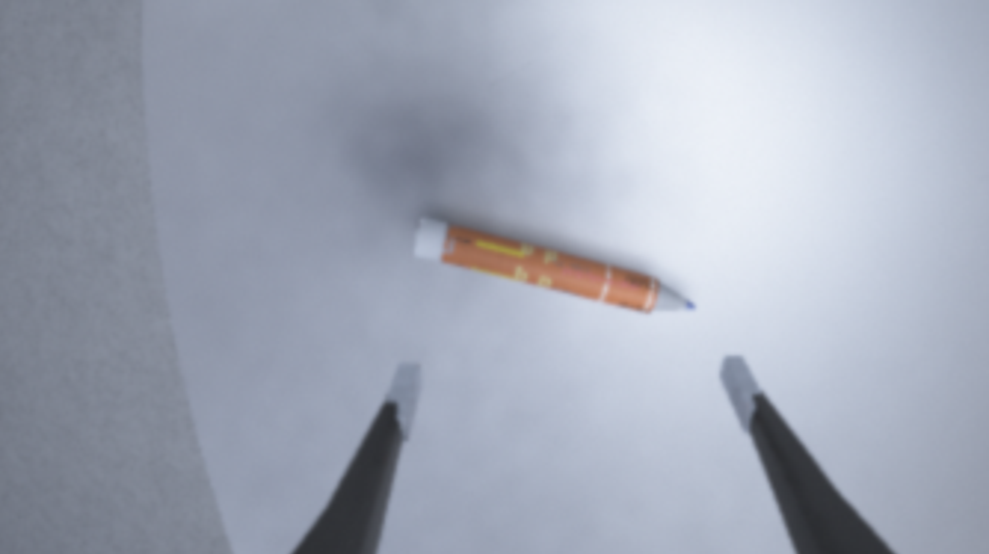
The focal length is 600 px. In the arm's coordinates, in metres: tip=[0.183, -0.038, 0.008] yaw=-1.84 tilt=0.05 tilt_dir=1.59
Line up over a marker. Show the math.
Marker: pixel (546, 268)
Where the gripper would land: (568, 246)
Gap right in the image ≈ -0.009 m
Gap up in the image ≈ -0.002 m
Image right, in the arm's axes = (cos(yaw), sin(yaw)) = (cos(-1.84), sin(-1.84)) = (-0.266, -0.964)
Image up, in the arm's axes = (-sin(yaw), cos(yaw)) = (0.964, -0.266)
Move = gap right × image right + gap up × image up = -0.009 × (-0.266, -0.964) + (-0.002) × (0.964, -0.266) = (0.000, 0.009) m
Goal = tip + move = (0.183, -0.038) + (0.000, 0.009) = (0.183, -0.029) m
Distance to move = √(0.000² + 0.009²) = 0.009 m
Lined up before moving (within 0.02 m)? 0.009 < 0.02, so yes
